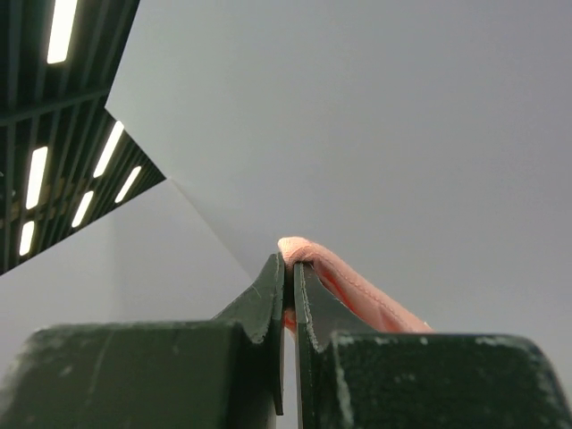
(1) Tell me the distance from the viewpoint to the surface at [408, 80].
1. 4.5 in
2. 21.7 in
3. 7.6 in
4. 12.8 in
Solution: 2.
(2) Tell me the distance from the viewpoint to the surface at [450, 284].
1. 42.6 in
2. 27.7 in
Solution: 2.
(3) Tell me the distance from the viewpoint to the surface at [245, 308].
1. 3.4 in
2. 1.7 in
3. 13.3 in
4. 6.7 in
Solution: 1.
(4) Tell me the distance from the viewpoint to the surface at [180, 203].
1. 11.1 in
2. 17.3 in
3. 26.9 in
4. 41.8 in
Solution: 4.
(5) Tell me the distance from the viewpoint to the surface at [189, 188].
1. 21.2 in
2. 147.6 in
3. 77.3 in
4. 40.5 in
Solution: 4.
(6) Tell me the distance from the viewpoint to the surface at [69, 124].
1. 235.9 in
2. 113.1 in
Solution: 2.
